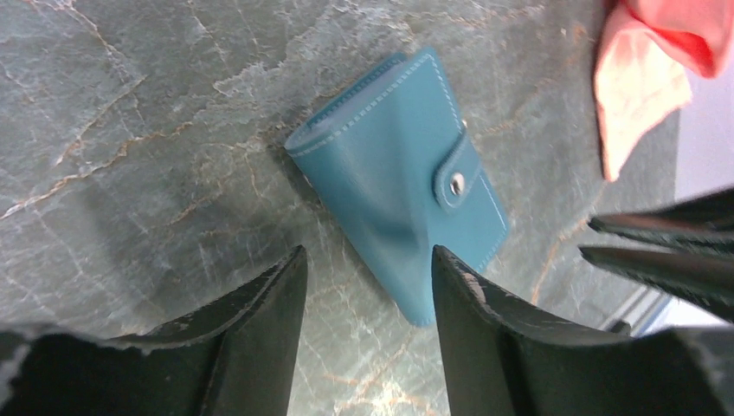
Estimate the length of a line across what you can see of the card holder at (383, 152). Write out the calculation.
Real span ≈ 6.9 cm
Edge pixels: (346, 234), (473, 146)
Span in pixels = √((473 − 346)² + (234 − 146)²) = 155 px
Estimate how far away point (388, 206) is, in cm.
14.5
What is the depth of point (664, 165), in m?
0.43
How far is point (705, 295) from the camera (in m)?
0.14
